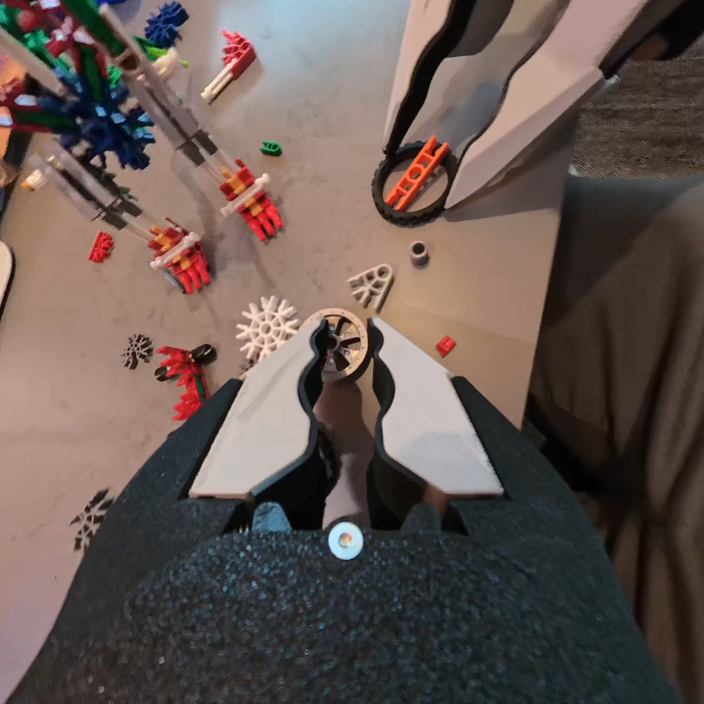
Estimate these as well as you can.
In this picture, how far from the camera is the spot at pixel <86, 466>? Depth: 0.188 m.
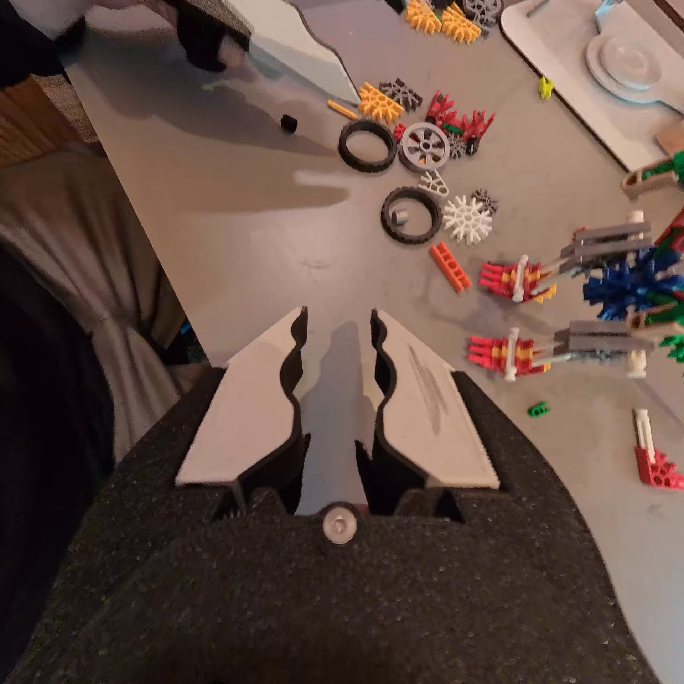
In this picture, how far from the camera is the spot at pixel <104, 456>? Depth: 0.211 m.
